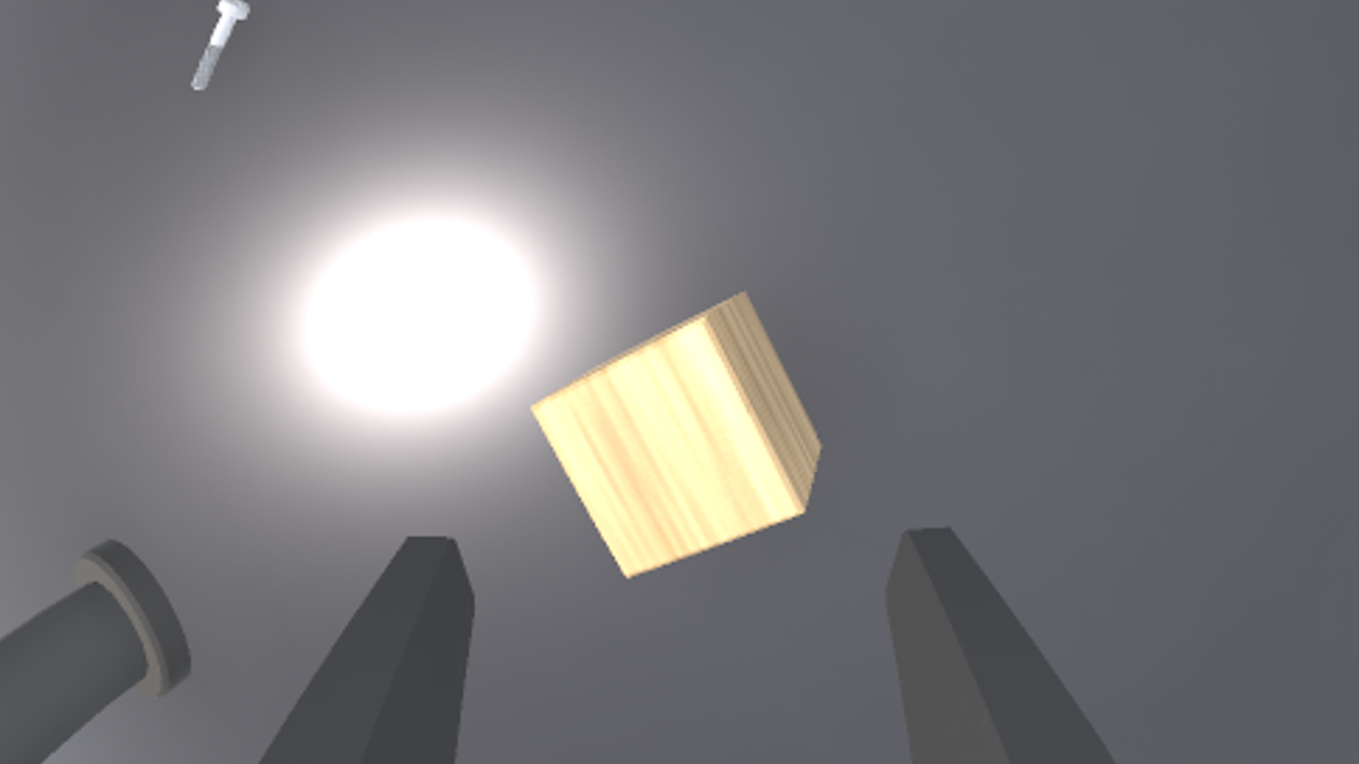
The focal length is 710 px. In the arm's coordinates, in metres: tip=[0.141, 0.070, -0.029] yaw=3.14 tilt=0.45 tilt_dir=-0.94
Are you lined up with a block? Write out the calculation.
Block: at (686, 439)
Spot straight below the gripper: (730, 477)
Error right in the image ≈ -0.008 m
Error up in the image ≈ 0.007 m
Image right, in the arm's axes = (cos(yaw), sin(yaw)) = (cos(3.14), sin(3.14)) = (-1.000, 0.002)
Image up, in the arm's axes = (-sin(yaw), cos(yaw)) = (-0.002, -1.000)
Move = error right × image right + error up × image up = -0.008 × (-1.000, 0.002) + 0.007 × (-0.002, -1.000) = (0.008, -0.007) m
Goal = tip + move = (0.141, 0.070) + (0.008, -0.007) = (0.149, 0.063) m
Length of the move = √(0.008² + (-0.007)²) = 0.011 m
Lined up (within 0.02 m)? 0.011 < 0.02, so yes
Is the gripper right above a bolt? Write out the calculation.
Bolt: at (220, 40)
Spot straight below the gripper: (730, 477)
Error right in the image ≈ -0.179 m
Error up in the image ≈ 0.123 m
Image right, in the arm's axes = (cos(yaw), sin(yaw)) = (cos(3.14), sin(3.14)) = (-1.000, 0.002)
Image up, in the arm's axes = (-sin(yaw), cos(yaw)) = (-0.002, -1.000)
Move = error right × image right + error up × image up = -0.179 × (-1.000, 0.002) + 0.123 × (-0.002, -1.000) = (0.179, -0.123) m
Goal = tip + move = (0.141, 0.070) + (0.179, -0.123) = (0.320, -0.053) m
Length of the move = √(0.179² + (-0.123)²) = 0.217 m
Lined up (within 0.02 m)? 0.217 ≥ 0.02, so no
